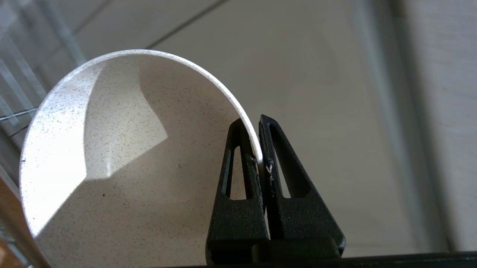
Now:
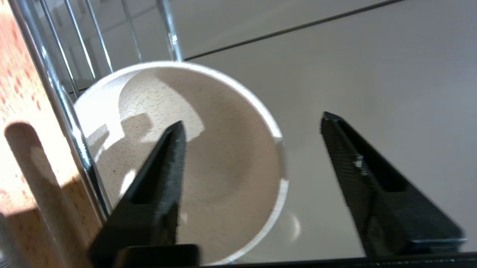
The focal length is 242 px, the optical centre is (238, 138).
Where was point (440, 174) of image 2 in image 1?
[347, 114]
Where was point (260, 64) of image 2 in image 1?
[183, 55]
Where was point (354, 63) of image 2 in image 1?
[253, 36]
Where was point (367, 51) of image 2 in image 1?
[259, 23]
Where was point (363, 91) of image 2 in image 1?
[267, 57]
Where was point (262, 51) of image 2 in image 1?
[181, 43]
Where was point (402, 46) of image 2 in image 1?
[283, 12]
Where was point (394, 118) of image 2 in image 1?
[297, 75]
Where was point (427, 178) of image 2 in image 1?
[339, 121]
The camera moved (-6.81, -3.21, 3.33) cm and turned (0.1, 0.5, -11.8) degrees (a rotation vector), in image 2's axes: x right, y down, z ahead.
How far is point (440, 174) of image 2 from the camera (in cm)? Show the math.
In image 1: (347, 114)
Lens distortion: small
With the camera's turn undone = (347, 114) rotated by (-0.1, -0.5, 11.8) degrees = (347, 137)
Disparity in x = 347 - 440 = -93 px
Pixels from centre = 347 - 238 = 109 px
Depth = (focal length * move right - pixels from centre * move ahead) / disparity = (242 * (-6.81) - 109 * 3.33) / (-93) = (-1648.02 - 362.97) / (-93) = -2010.99 / (-93) = 21.6 cm
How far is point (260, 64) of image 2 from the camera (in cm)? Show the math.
In image 1: (183, 55)
Lens distortion: small
With the camera's turn undone = (183, 55) rotated by (-0.1, -0.5, 11.8) degrees = (199, 46)
Disparity in x = 199 - 260 = -61 px
Pixels from centre = 199 - 238 = -39 px
Depth = (focal length * move right - pixels from centre * move ahead) / disparity = (242 * (-6.81) - (-39) * 3.33) / (-61) = (-1648.02 - (-129.87)) / (-61) = -1518.15 / (-61) = 24.9 cm
